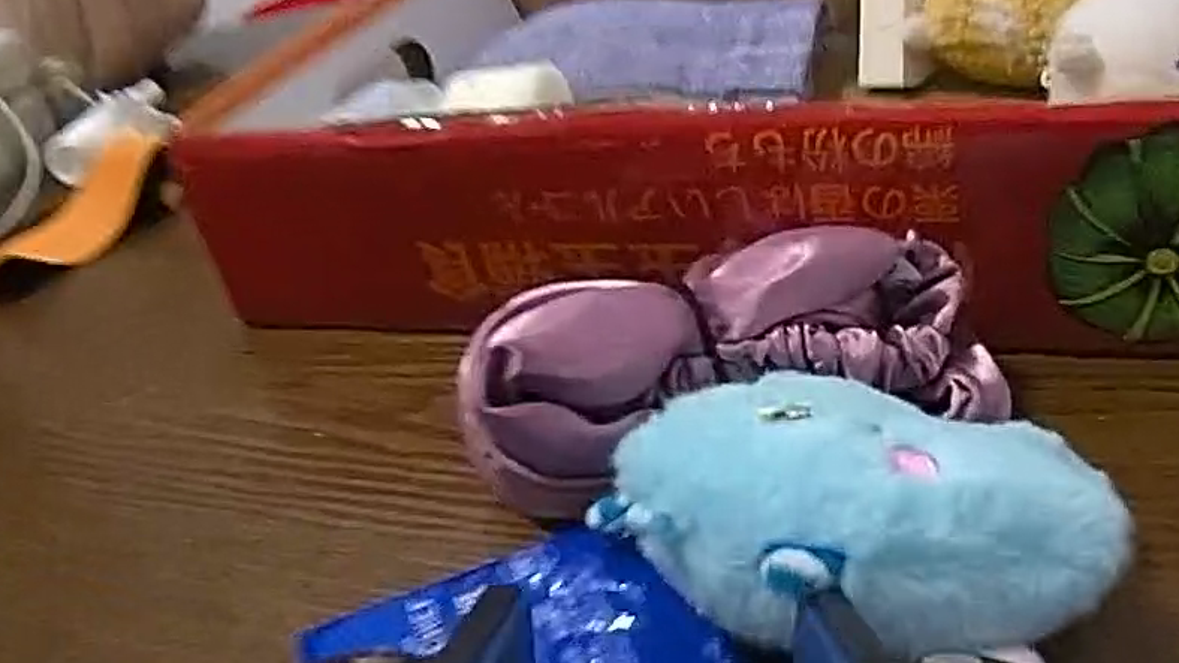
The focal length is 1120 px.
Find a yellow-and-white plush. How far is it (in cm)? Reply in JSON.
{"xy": [1066, 3], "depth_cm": 36.3}
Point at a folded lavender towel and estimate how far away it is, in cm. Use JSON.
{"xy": [662, 48], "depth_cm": 42.6}
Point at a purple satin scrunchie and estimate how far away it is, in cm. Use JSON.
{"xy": [721, 347], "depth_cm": 24.2}
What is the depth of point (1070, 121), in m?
0.230
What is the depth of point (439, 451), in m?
0.285
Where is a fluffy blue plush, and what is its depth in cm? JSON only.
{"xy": [887, 494], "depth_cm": 16.9}
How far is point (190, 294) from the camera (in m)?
0.393
